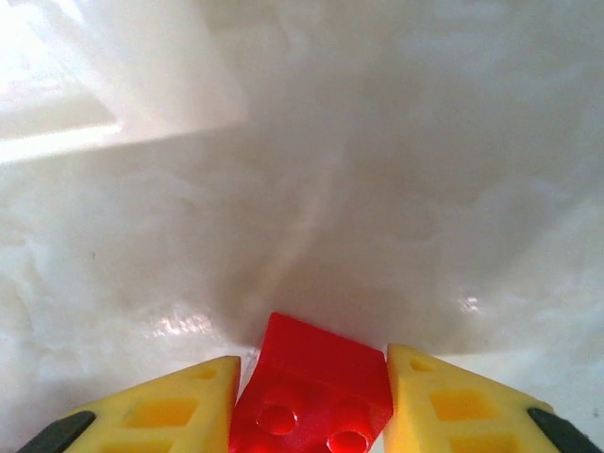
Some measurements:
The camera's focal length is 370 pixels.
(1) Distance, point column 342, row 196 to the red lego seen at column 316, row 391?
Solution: 0.043 m
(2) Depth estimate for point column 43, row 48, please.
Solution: 0.079 m
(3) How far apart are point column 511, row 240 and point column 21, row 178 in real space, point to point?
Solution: 0.119 m
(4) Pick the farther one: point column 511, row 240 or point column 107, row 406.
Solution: point column 511, row 240
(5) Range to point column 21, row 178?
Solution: 0.090 m
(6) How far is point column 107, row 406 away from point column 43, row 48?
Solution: 0.075 m
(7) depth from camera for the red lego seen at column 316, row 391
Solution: 0.080 m
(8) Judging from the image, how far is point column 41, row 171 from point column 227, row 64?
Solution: 0.053 m
